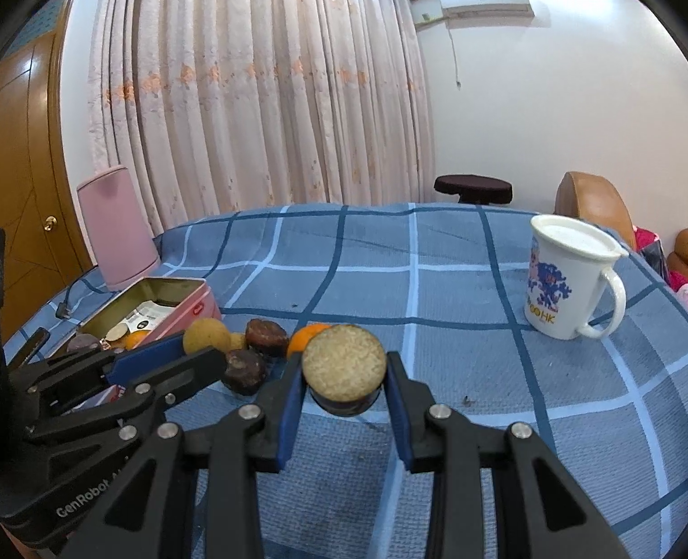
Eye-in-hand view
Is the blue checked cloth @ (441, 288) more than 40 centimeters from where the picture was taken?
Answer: No.
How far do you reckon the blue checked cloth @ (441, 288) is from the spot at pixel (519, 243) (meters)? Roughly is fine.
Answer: Roughly 0.14 meters.
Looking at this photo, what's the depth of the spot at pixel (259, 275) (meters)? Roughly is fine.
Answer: Roughly 0.36 meters.
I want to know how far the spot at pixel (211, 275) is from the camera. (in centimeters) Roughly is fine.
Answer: Roughly 40 centimeters.
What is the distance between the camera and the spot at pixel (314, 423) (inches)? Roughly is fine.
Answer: Roughly 7 inches.
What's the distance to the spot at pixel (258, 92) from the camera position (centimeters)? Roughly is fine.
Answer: Roughly 108 centimeters.
